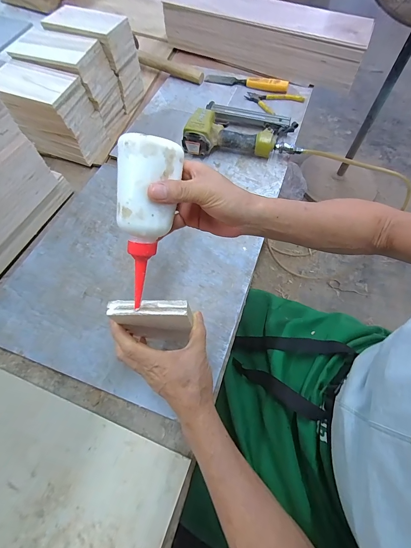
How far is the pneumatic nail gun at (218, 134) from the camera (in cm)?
62.6
